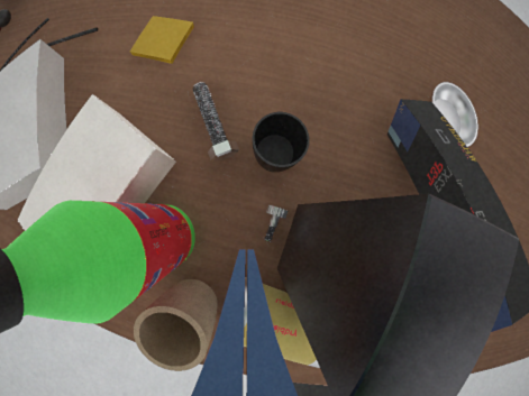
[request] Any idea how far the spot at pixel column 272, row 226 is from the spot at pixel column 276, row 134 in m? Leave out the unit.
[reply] 0.089
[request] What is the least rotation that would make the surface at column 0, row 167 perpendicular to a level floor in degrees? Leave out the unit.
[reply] 90
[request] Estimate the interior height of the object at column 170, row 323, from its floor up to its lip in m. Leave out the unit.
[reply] 0.081
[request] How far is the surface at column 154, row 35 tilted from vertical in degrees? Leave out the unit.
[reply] 90
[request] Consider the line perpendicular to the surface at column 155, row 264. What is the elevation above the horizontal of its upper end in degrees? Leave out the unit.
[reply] 0
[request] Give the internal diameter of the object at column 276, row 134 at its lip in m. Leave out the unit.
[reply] 0.042
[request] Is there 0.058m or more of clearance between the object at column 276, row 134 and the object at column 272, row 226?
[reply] No
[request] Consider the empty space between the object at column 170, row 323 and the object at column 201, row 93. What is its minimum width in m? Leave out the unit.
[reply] 0.117
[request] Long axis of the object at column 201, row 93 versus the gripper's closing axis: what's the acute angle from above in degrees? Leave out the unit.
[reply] 69
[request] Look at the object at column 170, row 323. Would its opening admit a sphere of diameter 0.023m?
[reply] Yes
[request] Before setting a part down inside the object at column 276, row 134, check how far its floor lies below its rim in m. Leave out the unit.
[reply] 0.051
